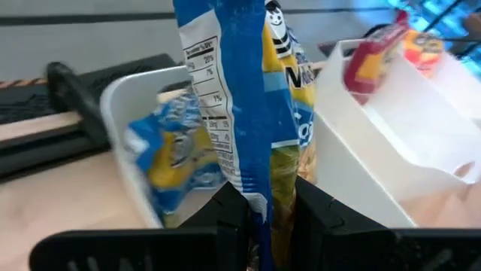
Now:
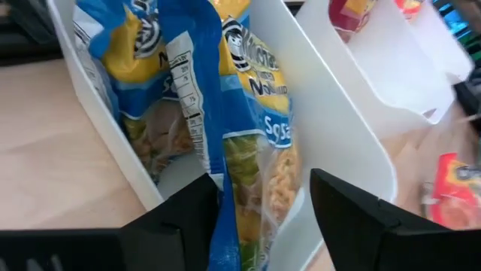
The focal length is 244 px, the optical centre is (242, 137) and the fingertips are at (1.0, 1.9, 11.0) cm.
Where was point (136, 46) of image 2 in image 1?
[172, 157]
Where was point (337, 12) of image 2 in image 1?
[352, 79]
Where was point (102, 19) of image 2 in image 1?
[148, 137]
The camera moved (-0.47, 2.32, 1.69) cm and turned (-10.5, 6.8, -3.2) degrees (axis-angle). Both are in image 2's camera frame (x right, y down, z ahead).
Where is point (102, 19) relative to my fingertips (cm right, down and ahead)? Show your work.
Match in image 1: (148, 137)
Lens distortion: small
Without the rotation = (148, 137) rotated by (10.5, -6.8, 3.2) degrees = (112, 84)
Parallax in y = 84 - 19 = 65 px
Pixels from centre = 84 - 137 = -53 px
Depth = (focal length * move down - pixels from centre * move ahead) / parallax = (244 * 2.32 - (-53) * 1.69) / 65 = (566.08 - (-89.57)) / 65 = 655.65 / 65 = 10.1 cm
Right of the camera ~ -5.9 cm
Down from the camera ~ -5.0 cm
From the fingertips = (right, down, depth) - fingertips = (-5.9, -5.0, 10.1) - (1.0, 1.9, 11.0) = (-6.9, -6.9, -0.9) cm
Between the fingers? no
